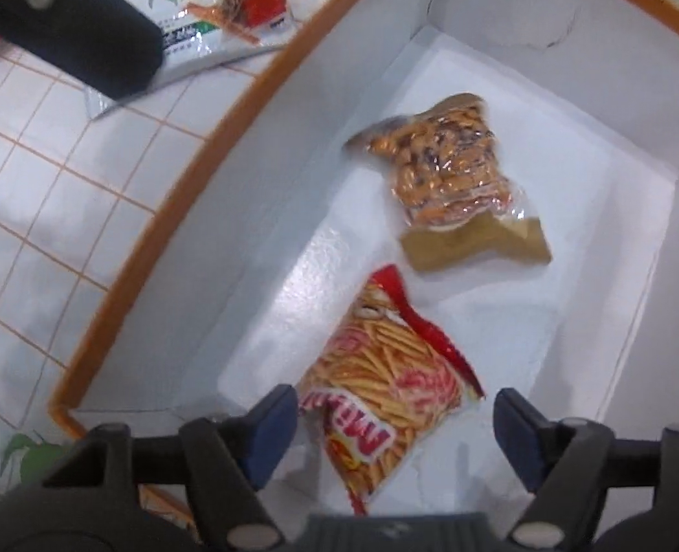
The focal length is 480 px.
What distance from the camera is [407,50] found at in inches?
11.62

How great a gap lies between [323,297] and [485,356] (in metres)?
0.093

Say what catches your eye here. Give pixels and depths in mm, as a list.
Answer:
- orange-walled white cardboard box [157,261]: 161 mm

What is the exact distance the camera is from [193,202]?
6.54 inches

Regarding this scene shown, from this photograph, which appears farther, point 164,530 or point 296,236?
point 296,236

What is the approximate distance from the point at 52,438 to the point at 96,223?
0.126 meters

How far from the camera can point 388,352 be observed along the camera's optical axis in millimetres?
211

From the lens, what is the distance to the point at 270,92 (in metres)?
0.174

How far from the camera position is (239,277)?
25.5 cm

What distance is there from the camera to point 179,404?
240mm

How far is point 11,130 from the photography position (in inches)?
10.37

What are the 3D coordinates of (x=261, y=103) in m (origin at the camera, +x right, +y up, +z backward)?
(-0.030, 0.064, -0.173)

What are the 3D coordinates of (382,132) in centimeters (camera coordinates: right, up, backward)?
(2.3, 8.1, -26.8)

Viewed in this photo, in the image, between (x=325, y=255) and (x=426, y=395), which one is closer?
(x=426, y=395)

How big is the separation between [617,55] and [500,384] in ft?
0.677

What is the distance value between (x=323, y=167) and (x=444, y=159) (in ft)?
0.222

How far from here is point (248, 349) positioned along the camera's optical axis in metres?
0.250
